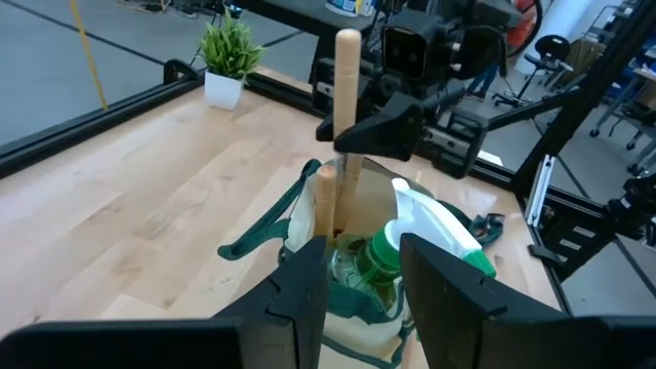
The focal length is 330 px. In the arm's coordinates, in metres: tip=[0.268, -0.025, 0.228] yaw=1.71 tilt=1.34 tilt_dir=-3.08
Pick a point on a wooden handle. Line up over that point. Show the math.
Wooden handle: at (325, 200)
Where the gripper would land: below the image
Offset right in the image ≈ 0.012 m
Offset up in the image ≈ 0.140 m
Image right, in the arm's axes = (cos(yaw), sin(yaw)) = (cos(1.71), sin(1.71)) = (-0.139, 0.990)
Image up, in the arm's axes = (-sin(yaw), cos(yaw)) = (-0.990, -0.139)
Move = offset right * image right + offset up * image up = 0.012 * (-0.139, 0.990) + 0.140 * (-0.990, -0.139) = (-0.140, -0.008) m
Target = tip + move = (0.268, -0.025) + (-0.140, -0.008) = (0.128, -0.033) m
Distance to move = sqrt((-0.140)^2 + (-0.008)^2) = 0.140 m
Lined up before the move (within 0.02 m)? 0.140 >= 0.02, so no
